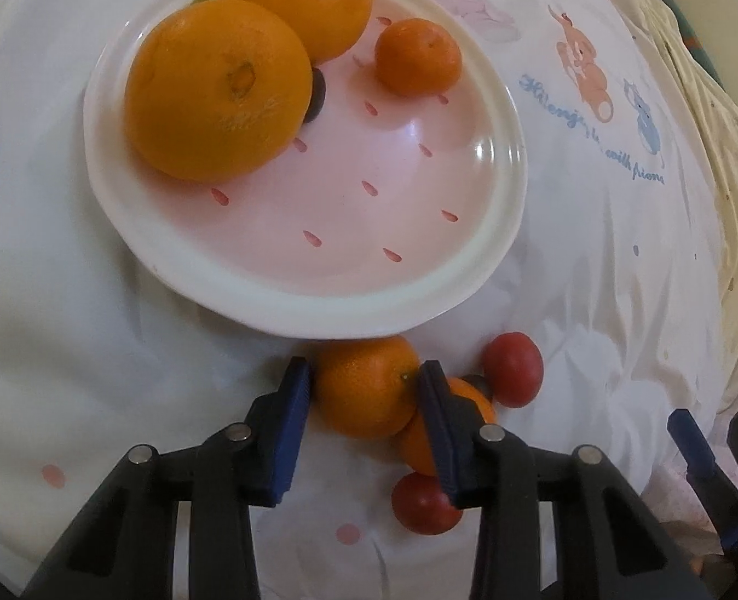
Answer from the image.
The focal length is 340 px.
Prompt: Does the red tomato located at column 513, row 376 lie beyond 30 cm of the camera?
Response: No

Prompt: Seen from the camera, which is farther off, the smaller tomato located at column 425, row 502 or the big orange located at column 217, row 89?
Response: smaller tomato

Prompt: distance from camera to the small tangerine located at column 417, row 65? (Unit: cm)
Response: 12.5

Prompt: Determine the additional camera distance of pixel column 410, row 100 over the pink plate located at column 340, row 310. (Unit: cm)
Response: 4.0

